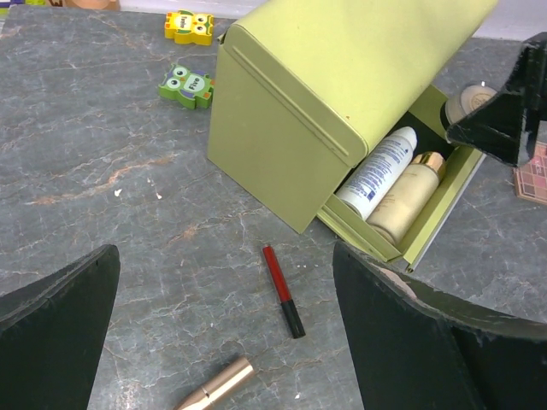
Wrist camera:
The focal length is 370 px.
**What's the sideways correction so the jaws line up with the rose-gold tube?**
left by 1.0 centimetres

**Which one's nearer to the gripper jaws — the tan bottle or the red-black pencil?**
the red-black pencil

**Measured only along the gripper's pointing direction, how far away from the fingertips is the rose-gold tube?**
0.7 centimetres

